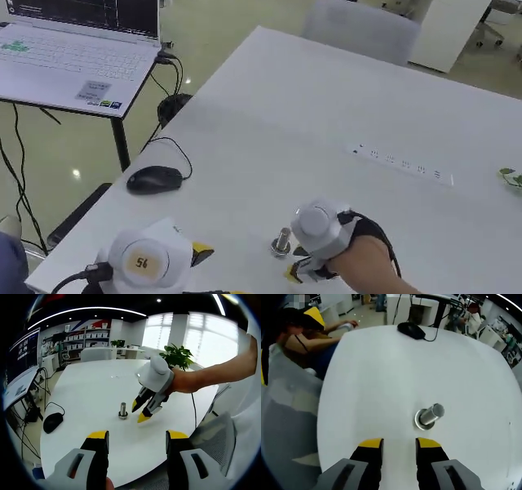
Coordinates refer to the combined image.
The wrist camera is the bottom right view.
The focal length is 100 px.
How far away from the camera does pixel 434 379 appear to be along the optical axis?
0.21 meters

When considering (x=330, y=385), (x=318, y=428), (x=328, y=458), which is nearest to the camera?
(x=328, y=458)

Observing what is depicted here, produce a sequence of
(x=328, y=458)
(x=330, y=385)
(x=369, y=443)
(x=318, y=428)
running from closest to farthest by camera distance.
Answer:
(x=369, y=443), (x=328, y=458), (x=318, y=428), (x=330, y=385)

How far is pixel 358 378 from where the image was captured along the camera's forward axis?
210mm

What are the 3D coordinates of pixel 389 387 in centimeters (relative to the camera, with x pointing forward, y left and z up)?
(19.7, 0.5, 0.9)

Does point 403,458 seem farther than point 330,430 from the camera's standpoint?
No

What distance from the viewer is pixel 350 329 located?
0.69 meters

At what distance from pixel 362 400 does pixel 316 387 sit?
5.84 inches

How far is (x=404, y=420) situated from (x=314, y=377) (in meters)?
0.25

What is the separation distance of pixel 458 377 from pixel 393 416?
194mm

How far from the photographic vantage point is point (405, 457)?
0.13 m

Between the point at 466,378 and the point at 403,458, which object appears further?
the point at 466,378

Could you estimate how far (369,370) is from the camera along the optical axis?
21.9cm

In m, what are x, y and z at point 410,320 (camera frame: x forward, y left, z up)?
(1.756, -0.403, 1.653)

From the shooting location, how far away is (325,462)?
4.81 inches

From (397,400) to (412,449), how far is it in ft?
0.31

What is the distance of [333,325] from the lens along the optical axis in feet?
2.03

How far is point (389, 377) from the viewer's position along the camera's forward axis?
0.21m

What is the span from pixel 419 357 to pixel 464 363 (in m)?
0.16

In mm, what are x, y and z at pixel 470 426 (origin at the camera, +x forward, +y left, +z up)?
(149, -174, -75)

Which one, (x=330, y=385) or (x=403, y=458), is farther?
(x=330, y=385)

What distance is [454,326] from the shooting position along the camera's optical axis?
1.32 m

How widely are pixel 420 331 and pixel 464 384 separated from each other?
222mm
